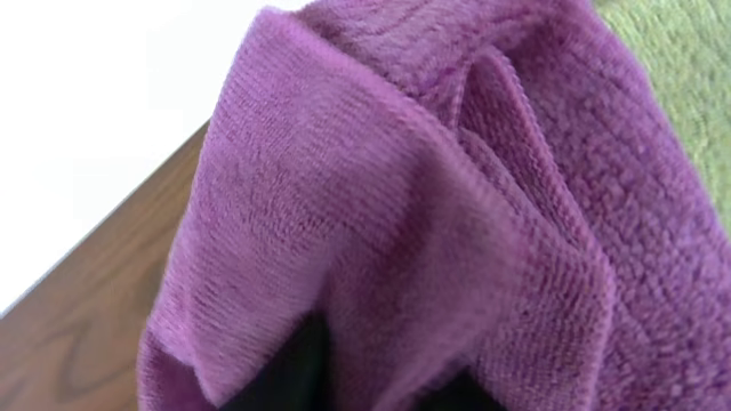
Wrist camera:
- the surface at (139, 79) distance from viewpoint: 23 centimeters.
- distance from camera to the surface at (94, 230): 29 centimeters.
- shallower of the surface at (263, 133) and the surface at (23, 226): The surface at (263, 133).
